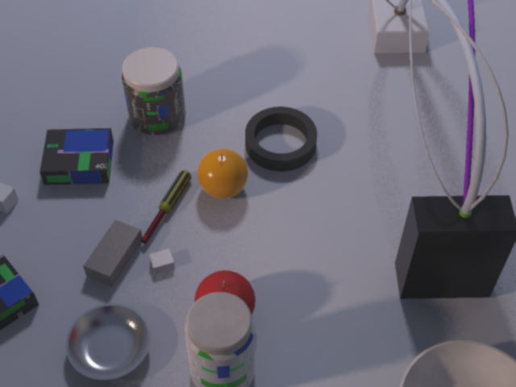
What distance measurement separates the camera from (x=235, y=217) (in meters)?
1.064

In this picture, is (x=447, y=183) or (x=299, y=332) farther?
(x=447, y=183)

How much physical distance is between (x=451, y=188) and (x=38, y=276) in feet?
1.840

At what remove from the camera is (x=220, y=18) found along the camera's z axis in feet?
4.287

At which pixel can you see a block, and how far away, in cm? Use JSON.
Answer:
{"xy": [162, 260], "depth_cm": 100.5}

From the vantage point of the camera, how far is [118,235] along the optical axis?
1016mm

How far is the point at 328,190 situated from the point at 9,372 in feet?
1.541

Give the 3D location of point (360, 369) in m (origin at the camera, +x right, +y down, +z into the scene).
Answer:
(0.120, 0.206, 0.932)

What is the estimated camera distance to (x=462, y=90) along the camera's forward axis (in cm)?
120.8

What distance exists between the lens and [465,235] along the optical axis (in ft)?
2.878

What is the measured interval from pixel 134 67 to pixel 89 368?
412 millimetres

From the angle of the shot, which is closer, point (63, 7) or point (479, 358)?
point (479, 358)

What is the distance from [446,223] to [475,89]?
150mm

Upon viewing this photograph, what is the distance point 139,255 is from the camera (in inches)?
40.42

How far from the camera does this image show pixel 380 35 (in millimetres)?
1225

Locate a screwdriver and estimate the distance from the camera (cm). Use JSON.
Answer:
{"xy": [168, 201], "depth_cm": 105.9}

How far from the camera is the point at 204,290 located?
926 millimetres

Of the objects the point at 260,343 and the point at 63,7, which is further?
the point at 63,7

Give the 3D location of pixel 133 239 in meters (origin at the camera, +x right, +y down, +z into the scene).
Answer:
(-0.158, 0.058, 1.012)
